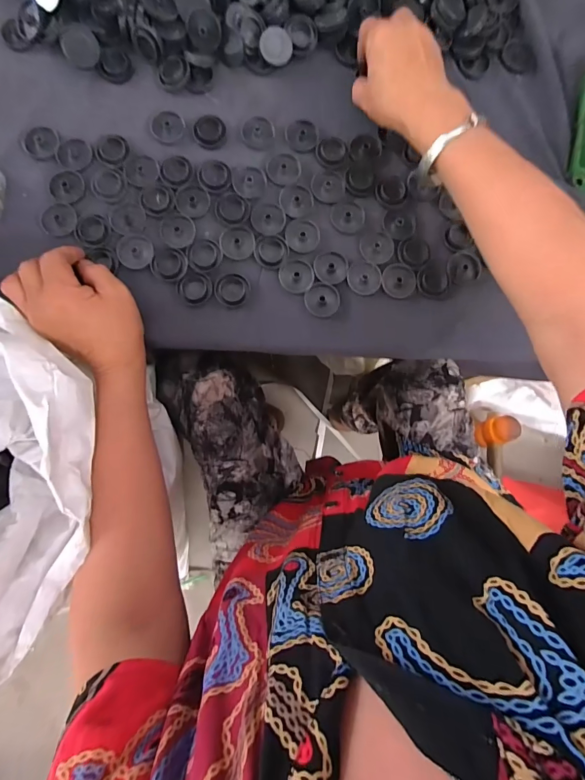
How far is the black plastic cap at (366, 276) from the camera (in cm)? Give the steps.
Endpoints: (363, 261), (363, 296)
True size ≈ 3.4 cm
Size in pixels = 296 - 261 = 35 px
Focal length ≈ 390 px
Depth = focal length × true size / size in pixels = 390 × 3.4 / 35 = 37.9 cm
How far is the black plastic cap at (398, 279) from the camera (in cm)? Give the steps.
Endpoints: (398, 263), (398, 299)
True size ≈ 3.6 cm
Size in pixels = 299 - 263 = 36 px
Depth = focal length × true size / size in pixels = 390 × 3.6 / 36 = 39.0 cm
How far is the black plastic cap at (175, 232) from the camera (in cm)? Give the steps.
Endpoints: (159, 232), (195, 232)
True size ≈ 3.5 cm
Size in pixels = 195 - 159 = 36 px
Depth = focal length × true size / size in pixels = 390 × 3.5 / 36 = 37.9 cm
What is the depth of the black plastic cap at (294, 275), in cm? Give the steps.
Endpoints: (278, 277), (314, 277)
True size ≈ 3.6 cm
Size in pixels = 314 - 278 = 36 px
Depth = focal length × true size / size in pixels = 390 × 3.6 / 36 = 39.0 cm
